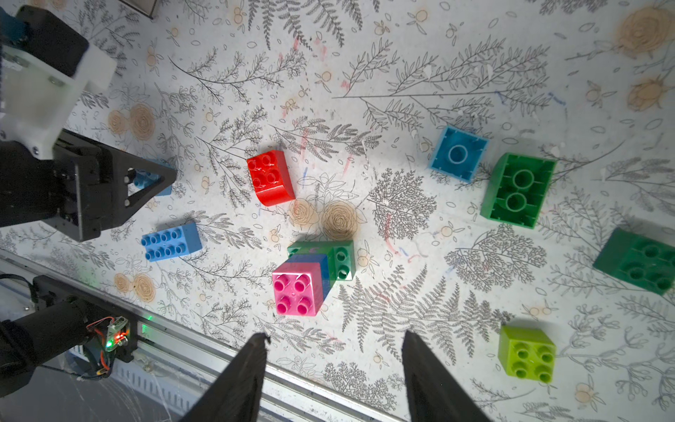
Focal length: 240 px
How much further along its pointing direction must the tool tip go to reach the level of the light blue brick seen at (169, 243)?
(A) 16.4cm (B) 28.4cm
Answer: A
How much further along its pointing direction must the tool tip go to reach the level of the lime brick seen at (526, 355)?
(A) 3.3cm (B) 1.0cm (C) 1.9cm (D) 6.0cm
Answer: D
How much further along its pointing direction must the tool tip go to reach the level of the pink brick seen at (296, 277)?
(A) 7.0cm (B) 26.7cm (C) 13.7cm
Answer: A
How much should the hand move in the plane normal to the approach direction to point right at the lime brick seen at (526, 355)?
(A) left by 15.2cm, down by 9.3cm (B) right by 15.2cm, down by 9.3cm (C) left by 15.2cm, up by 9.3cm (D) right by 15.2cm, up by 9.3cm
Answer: B
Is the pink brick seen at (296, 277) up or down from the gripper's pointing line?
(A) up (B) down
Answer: B
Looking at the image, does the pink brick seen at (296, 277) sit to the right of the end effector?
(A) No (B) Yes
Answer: A
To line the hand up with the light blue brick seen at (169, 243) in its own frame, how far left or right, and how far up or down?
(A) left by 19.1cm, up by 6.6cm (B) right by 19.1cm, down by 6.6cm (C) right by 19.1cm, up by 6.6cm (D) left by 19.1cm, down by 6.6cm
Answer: D
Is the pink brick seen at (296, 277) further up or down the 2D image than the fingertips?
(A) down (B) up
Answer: B
